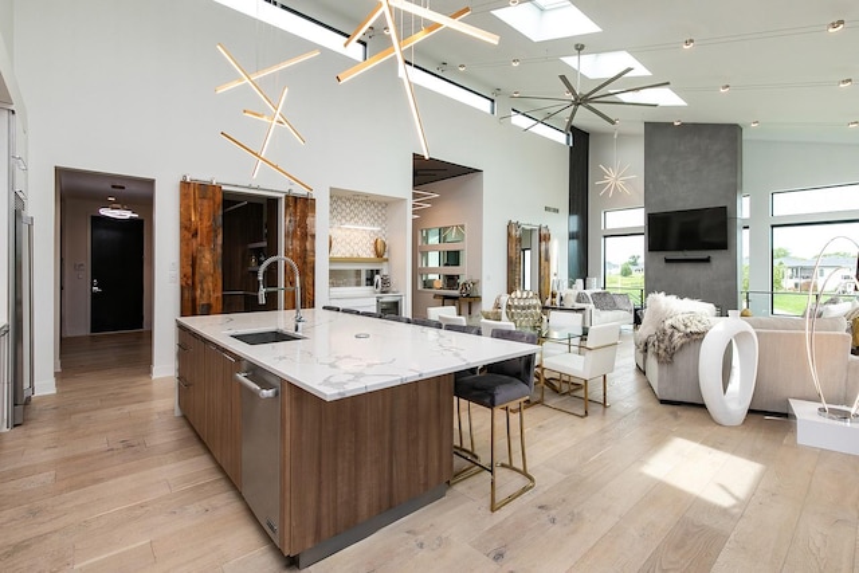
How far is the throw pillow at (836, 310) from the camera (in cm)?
464.1
